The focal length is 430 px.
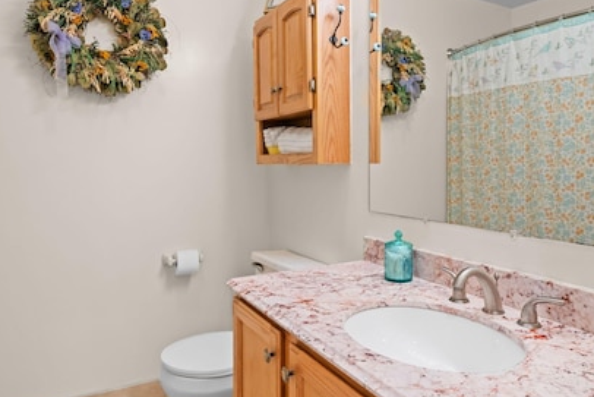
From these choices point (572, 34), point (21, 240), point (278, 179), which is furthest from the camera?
point (278, 179)

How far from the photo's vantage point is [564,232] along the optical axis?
1.06 meters

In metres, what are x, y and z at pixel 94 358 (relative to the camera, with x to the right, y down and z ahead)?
(-1.00, 0.78, 2.26)

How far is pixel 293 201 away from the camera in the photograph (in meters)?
2.35

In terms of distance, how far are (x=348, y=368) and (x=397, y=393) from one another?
13 cm

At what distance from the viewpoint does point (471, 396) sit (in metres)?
0.73

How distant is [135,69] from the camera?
6.94ft

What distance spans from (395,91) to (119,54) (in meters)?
1.37

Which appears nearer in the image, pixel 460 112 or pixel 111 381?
pixel 460 112

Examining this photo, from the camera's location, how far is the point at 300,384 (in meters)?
1.09

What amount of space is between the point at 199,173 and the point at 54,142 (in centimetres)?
71

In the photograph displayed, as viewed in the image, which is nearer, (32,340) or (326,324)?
(326,324)

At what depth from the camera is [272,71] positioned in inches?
76.7

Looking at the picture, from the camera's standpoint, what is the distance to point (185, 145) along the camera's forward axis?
238cm

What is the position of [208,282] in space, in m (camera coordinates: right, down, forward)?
(-0.49, 0.46, 2.51)

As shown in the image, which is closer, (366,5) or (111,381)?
(366,5)

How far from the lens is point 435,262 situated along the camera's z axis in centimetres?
142

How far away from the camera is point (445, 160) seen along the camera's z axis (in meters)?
1.38

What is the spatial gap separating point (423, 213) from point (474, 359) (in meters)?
0.53

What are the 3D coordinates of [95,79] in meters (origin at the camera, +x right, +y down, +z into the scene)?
(-0.95, -0.57, 2.04)

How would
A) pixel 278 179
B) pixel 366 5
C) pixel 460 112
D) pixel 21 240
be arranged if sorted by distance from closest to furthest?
pixel 460 112
pixel 366 5
pixel 21 240
pixel 278 179

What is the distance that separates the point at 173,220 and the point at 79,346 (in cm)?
73

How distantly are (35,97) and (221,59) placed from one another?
0.94 meters
